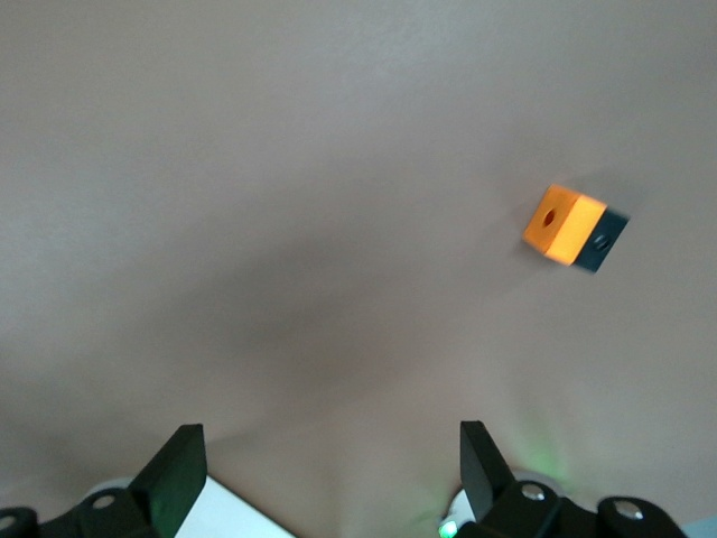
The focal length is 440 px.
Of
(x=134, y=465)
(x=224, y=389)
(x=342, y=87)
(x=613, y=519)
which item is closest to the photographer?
(x=613, y=519)

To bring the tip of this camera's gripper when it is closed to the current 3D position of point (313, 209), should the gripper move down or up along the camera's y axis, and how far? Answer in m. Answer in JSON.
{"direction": "up", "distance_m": 0.135}

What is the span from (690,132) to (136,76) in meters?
0.64

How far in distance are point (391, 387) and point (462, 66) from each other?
1.383ft

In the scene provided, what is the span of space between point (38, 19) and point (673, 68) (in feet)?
2.25

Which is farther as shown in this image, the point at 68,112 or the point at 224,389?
the point at 224,389

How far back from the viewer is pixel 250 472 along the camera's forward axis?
26.22 inches

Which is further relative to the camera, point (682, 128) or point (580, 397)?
point (580, 397)

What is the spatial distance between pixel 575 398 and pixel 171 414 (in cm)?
58.9

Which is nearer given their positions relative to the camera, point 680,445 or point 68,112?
point 68,112

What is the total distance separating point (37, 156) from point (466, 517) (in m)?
0.75

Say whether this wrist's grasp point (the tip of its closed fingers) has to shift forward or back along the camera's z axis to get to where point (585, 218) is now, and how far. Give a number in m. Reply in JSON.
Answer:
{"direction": "forward", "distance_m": 0.297}

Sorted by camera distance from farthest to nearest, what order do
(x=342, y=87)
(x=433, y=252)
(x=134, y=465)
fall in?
(x=134, y=465) > (x=433, y=252) > (x=342, y=87)

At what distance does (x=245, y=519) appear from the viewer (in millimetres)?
653

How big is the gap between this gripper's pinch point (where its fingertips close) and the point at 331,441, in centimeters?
52.4

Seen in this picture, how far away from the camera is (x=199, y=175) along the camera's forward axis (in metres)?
0.51

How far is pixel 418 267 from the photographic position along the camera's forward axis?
55.6cm

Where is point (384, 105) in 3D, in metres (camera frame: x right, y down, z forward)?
(0.027, -0.186, 0.488)

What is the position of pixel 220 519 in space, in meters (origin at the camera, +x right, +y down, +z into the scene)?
(-0.203, 0.358, 0.619)

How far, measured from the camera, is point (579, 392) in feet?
2.06

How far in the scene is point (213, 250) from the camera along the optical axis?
0.54 m

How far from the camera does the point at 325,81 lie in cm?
47.8

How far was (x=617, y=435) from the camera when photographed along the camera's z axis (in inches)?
25.89

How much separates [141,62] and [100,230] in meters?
0.21

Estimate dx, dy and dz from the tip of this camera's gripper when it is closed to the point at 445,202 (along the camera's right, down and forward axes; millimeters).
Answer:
(113, -143, 363)

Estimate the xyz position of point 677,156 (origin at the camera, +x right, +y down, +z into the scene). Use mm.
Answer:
(377, -137, 512)

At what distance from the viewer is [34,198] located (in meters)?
0.52
